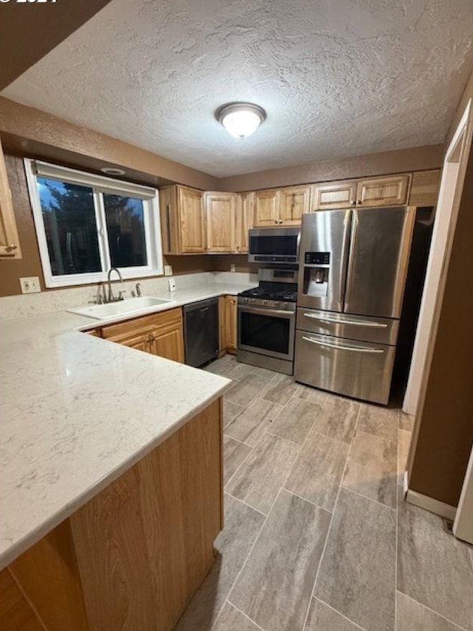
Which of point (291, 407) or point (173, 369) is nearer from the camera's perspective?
point (173, 369)

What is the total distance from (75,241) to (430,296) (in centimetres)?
311

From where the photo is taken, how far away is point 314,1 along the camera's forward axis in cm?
99

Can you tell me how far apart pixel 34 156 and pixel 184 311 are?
1.73 m

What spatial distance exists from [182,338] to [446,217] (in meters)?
2.50

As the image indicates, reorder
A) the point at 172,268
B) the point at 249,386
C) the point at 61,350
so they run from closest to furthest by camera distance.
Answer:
the point at 61,350, the point at 249,386, the point at 172,268

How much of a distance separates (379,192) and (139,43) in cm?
228

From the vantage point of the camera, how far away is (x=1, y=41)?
0.90 metres

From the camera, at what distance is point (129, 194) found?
285cm

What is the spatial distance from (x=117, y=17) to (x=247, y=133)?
964 millimetres

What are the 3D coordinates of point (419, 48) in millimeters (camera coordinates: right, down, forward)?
(858, -1249, 1209)

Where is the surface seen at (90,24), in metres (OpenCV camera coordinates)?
(-0.61, -1.21, 1.09)

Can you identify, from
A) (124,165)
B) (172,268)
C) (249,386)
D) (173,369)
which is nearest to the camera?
(173,369)

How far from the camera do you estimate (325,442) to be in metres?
2.02

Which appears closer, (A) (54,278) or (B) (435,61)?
(B) (435,61)

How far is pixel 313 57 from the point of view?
1.28m

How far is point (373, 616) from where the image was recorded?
108 centimetres

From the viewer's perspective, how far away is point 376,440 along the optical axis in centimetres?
204

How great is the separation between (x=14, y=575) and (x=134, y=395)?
0.85 meters

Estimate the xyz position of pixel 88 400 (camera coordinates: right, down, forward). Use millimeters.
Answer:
(-522, 300, 942)

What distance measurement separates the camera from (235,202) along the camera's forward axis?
10.9ft

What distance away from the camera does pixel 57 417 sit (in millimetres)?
852

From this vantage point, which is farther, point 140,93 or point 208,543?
point 140,93
